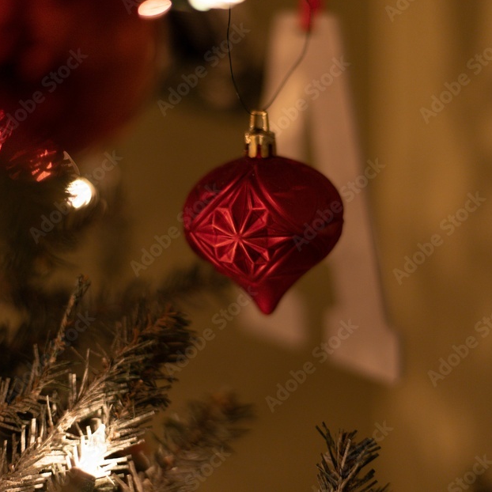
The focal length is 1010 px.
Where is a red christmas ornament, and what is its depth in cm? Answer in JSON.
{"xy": [263, 217], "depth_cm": 37.0}
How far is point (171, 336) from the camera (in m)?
0.375
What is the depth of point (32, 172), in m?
0.350
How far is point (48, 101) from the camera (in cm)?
33.6
